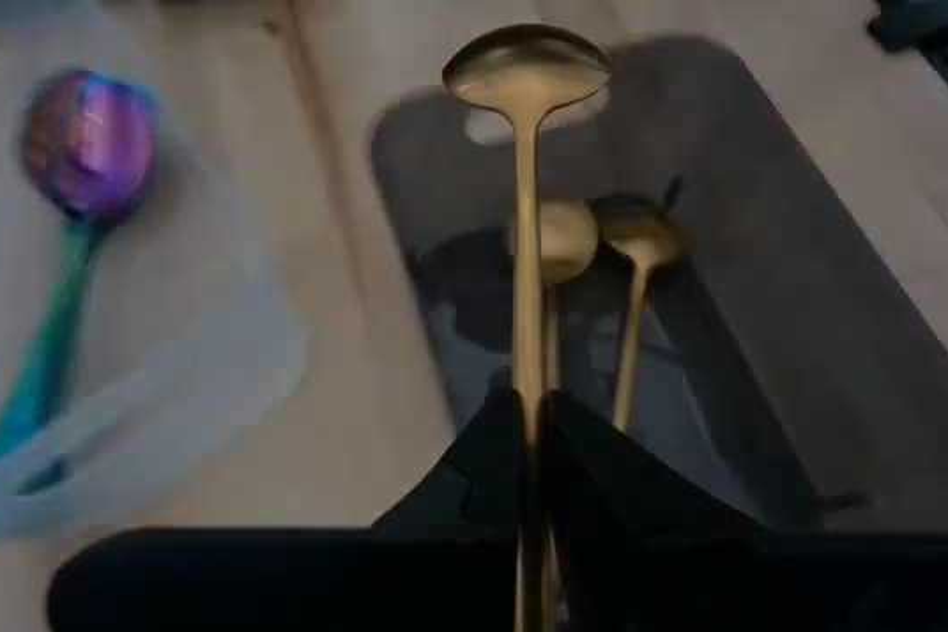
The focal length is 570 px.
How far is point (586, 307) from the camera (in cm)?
25.5
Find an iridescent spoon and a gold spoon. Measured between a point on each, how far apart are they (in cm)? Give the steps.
Iridescent spoon: pixel (89, 153), depth ≈ 24.1 cm
Gold spoon: pixel (639, 236), depth ≈ 25.1 cm
Offset across the image ≈ 23.9 cm
Depth offset = 25.1 - 24.1 = 1.0 cm
Distance = sqrt(offset across the image^2 + depth offset^2) = sqrt(23.9^2 + 1.0^2) = 23.9 cm
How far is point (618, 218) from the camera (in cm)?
25.5
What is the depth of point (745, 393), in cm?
23.9
